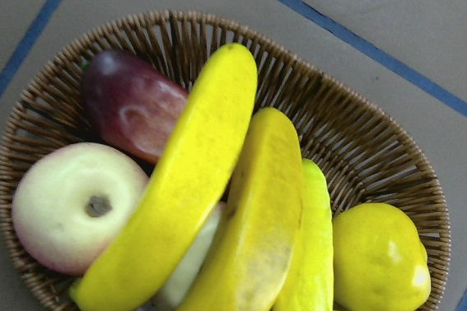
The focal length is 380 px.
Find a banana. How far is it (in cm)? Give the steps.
Location: (194, 169)
Edge pixels: (152, 172), (212, 208)
Span in the image = √((212 - 152)² + (208 - 172)²) = 70 px
True span ≈ 3.4 cm
Distance = focal length · true span / span in the image = 380 · 3.4 / 70 = 18.5 cm
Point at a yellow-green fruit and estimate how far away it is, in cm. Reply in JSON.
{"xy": [382, 275], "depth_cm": 22.2}
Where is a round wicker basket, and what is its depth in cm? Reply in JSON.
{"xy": [370, 162], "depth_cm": 28.2}
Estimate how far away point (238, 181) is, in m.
0.21
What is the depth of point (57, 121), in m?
0.26
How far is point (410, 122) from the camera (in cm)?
30.6
